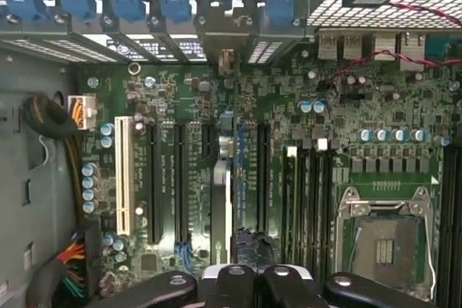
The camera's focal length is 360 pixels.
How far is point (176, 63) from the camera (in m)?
0.261
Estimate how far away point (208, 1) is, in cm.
15.1
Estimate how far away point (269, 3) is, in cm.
14.1
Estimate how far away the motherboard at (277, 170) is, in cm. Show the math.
Physical span ~ 27.3 cm
Endpoints: (83, 168), (443, 173)
Span in pixels = sqrt((443 - 83)**2 + (173 - 168)**2) = 360 px
Distance from the camera = focal length * physical span / span in pixels = 360 * 27.3 / 360 = 27.3 cm
